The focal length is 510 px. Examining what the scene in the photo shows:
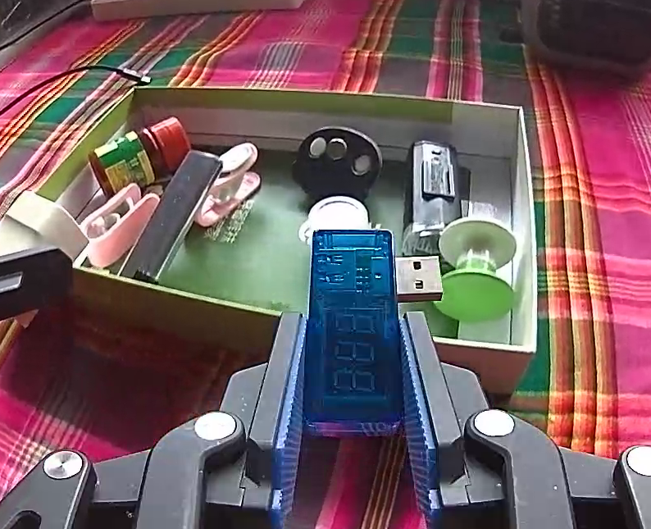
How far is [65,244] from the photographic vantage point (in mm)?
153

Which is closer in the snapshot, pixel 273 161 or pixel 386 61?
pixel 273 161

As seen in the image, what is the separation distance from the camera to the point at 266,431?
8.2 cm

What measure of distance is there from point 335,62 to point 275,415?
0.320m

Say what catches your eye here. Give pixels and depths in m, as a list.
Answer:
- blue USB meter (352, 325): 0.121 m

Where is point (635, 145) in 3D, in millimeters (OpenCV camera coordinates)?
(200, -72, 275)

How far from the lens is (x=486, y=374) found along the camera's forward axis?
0.175m

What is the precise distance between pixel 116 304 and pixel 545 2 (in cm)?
34.1

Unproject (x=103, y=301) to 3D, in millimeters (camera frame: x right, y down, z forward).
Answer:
(-99, 18, 210)

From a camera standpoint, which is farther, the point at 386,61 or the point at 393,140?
the point at 386,61

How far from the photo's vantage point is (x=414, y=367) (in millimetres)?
100

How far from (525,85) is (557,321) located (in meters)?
0.203

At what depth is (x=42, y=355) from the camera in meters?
0.214

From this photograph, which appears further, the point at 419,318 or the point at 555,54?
the point at 555,54

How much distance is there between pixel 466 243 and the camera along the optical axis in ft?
0.674

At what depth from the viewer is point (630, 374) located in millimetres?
181

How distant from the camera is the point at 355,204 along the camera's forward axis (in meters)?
0.231
